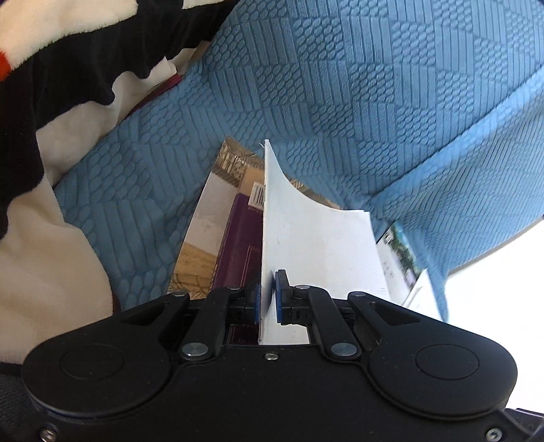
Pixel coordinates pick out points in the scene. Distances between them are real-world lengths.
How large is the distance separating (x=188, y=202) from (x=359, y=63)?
268mm

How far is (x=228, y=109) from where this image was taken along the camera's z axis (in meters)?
0.30

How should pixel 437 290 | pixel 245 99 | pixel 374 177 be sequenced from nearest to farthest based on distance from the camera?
pixel 245 99, pixel 374 177, pixel 437 290

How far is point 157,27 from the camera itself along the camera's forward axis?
0.550 ft

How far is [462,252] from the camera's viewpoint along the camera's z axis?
47.0cm

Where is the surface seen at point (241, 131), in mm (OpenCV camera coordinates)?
(-35, -101, 296)

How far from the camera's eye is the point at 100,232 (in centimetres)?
16.2

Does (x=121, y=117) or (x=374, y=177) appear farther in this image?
(x=374, y=177)

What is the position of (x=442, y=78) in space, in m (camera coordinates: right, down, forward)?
(0.234, -0.185, 0.250)

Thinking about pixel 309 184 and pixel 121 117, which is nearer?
pixel 121 117

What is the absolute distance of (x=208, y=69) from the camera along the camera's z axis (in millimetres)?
295

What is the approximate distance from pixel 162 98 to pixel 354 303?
271 millimetres

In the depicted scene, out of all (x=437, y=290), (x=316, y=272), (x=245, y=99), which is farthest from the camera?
(x=437, y=290)

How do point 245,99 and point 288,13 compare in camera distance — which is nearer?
point 288,13

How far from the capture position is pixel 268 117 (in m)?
0.33

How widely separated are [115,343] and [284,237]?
0.15 meters

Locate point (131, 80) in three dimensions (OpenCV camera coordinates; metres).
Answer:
(-0.131, -0.127, 0.191)

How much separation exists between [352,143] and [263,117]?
140mm

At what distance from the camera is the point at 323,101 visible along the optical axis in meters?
0.32

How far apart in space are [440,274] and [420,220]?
0.20 m

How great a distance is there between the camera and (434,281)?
1.563 feet

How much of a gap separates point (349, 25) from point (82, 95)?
293mm

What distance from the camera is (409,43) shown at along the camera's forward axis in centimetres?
23.1
